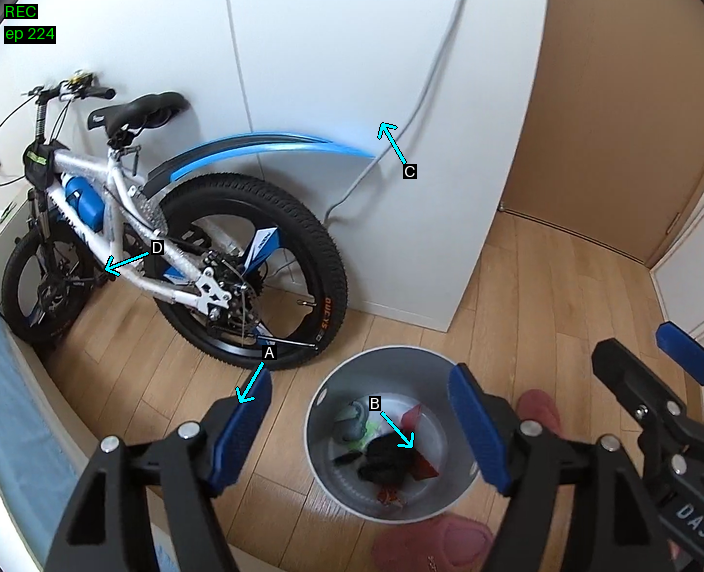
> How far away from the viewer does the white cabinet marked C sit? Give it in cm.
35.3 cm or so.
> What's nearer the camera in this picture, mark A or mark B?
Mark A is closer.
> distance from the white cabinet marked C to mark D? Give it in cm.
Just about 64.1 cm.
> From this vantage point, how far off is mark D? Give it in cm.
Maybe 50.7 cm.
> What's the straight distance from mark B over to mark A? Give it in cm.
About 48.7 cm, straight-line.
